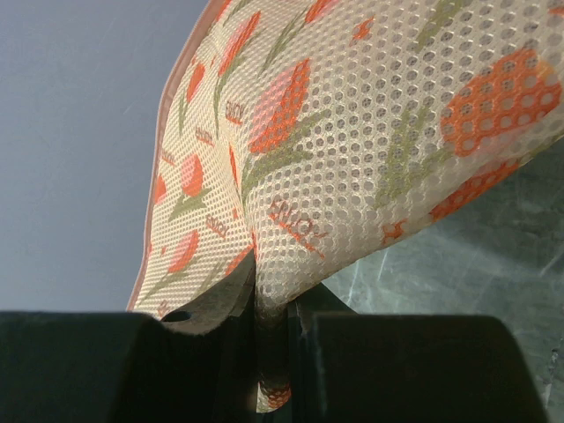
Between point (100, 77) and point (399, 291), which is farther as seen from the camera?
point (100, 77)

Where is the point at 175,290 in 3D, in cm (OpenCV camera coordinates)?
(-6.1, 4.3, 18.6)

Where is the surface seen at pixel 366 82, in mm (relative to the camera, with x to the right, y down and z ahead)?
(18, -30, 82)

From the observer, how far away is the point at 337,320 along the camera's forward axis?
0.110ft

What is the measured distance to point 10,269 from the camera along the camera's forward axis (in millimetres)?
535

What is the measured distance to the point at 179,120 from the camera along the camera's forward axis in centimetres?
18.7

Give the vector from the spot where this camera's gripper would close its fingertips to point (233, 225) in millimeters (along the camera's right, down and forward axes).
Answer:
(-22, -11, 18)

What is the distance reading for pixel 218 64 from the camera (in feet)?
0.481

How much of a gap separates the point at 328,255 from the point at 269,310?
0.024 m

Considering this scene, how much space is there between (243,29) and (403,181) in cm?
10.0

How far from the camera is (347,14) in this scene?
0.299 feet

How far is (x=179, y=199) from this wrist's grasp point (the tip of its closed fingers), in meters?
0.086

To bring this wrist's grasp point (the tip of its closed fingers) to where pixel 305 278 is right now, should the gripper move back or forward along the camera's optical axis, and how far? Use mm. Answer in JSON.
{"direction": "back", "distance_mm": 63}

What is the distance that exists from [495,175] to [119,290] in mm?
659

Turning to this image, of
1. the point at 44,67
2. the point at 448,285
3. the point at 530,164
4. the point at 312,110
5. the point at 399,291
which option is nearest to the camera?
the point at 312,110

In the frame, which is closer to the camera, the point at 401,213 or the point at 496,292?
the point at 401,213

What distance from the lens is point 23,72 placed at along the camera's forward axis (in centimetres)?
48.8

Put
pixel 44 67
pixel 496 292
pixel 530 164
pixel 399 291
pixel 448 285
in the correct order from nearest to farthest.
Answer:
pixel 530 164 → pixel 496 292 → pixel 448 285 → pixel 399 291 → pixel 44 67

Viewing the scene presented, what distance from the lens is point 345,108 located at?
0.277ft

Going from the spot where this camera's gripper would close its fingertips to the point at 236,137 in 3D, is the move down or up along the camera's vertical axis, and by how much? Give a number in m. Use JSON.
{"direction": "up", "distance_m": 0.043}

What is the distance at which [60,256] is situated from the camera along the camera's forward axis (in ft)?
1.840

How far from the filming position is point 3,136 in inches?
19.51

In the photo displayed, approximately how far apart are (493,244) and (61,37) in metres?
0.602

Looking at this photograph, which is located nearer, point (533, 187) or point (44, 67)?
point (533, 187)

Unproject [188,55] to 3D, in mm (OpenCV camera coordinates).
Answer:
(-54, -82, 183)

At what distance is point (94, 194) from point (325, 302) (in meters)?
0.581

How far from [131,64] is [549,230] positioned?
22.84 inches
